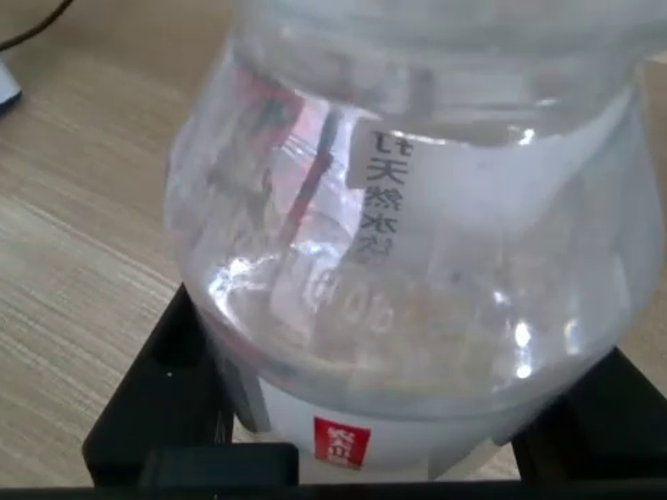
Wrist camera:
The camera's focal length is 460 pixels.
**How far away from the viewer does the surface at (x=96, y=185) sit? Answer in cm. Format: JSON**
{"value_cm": 28.1}

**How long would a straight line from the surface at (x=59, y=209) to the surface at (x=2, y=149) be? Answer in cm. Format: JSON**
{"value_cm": 7.1}

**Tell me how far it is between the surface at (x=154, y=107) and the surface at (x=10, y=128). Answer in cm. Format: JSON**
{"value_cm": 9.8}

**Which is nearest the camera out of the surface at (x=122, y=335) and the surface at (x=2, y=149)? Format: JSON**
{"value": "surface at (x=122, y=335)"}

